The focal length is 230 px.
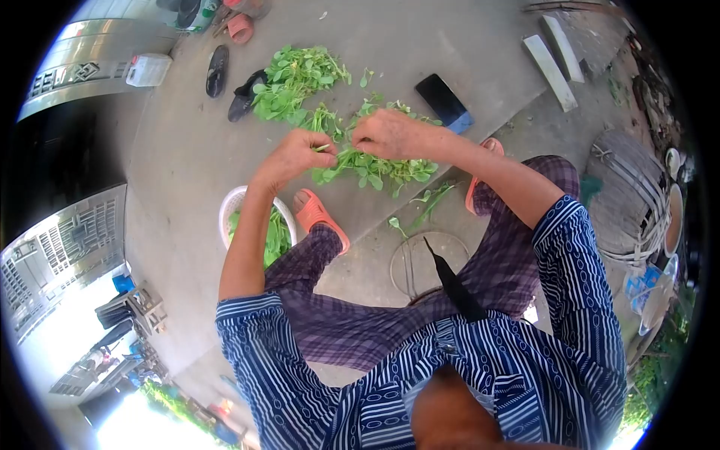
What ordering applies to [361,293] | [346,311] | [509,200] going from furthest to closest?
1. [361,293]
2. [346,311]
3. [509,200]

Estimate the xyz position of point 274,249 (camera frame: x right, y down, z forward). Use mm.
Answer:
(-220, 49, 637)

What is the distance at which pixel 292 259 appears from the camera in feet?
1.650

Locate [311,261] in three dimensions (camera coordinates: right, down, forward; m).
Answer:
(-0.088, 0.065, 0.502)

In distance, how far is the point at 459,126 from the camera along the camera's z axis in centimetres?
49.0

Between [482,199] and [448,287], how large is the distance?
0.279 metres

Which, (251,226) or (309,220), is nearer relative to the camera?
(251,226)

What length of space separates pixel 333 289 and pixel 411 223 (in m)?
0.383

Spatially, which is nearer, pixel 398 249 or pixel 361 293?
pixel 398 249

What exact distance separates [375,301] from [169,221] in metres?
1.069

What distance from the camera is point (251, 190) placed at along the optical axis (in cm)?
26.4

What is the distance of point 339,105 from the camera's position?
558 millimetres

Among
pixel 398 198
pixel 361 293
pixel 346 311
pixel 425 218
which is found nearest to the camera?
pixel 346 311

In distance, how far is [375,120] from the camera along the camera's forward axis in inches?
10.30

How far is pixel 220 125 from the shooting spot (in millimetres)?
650

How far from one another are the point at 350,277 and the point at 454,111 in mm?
619

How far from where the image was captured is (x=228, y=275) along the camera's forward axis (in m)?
0.259

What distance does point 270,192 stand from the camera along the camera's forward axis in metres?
0.279

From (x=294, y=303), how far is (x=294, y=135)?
0.260m

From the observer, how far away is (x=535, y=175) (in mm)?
194

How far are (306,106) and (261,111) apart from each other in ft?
0.425

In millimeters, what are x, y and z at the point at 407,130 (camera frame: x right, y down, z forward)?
(68, -123, 252)

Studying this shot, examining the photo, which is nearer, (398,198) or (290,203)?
(398,198)
